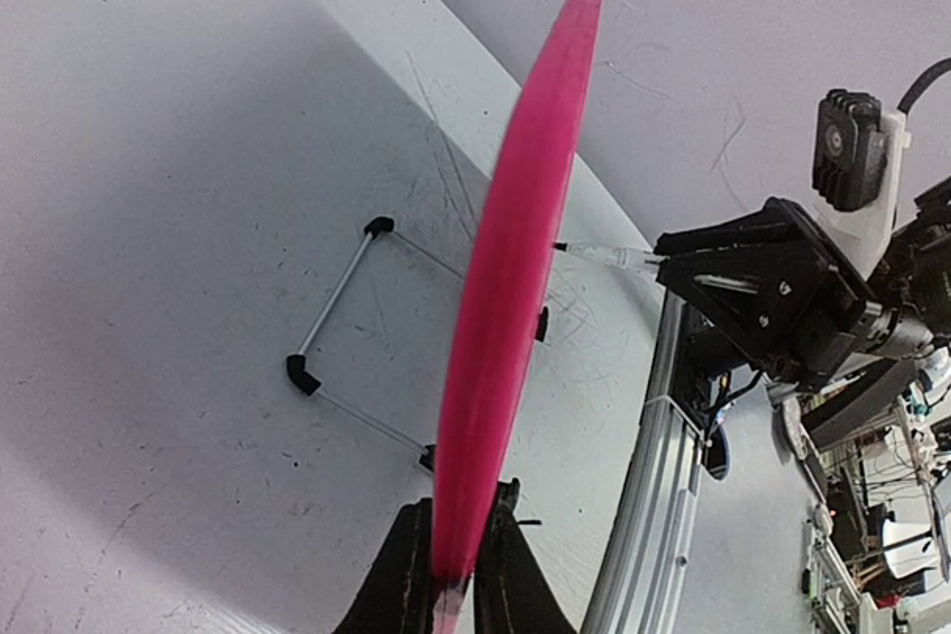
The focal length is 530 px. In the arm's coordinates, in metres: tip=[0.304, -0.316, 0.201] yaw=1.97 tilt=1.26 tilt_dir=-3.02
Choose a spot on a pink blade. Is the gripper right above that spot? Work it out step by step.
Pink blade: pixel (512, 249)
Spot straight below the gripper: (205, 561)
Offset right in the picture ~ -0.045 m (as if seen from straight overhead; perspective puts the point's pixel right of the landing spot)
Offset up in the picture ~ 0.004 m
Picture right, in the arm's axes = (cos(yaw), sin(yaw)) = (cos(1.97), sin(1.97)) = (-0.389, 0.921)
Picture up, in the arm's axes = (-sin(yaw), cos(yaw)) = (-0.921, -0.389)
Move = offset right * picture right + offset up * picture up = -0.045 * (-0.389, 0.921) + 0.004 * (-0.921, -0.389) = (0.014, -0.043) m
New position = tip + move = (0.304, -0.316) + (0.014, -0.043) = (0.318, -0.359) m
Length of the move = sqrt(0.014**2 + (-0.043)**2) = 0.045 m
Lined up (within 0.02 m)? 0.045 >= 0.02, so no
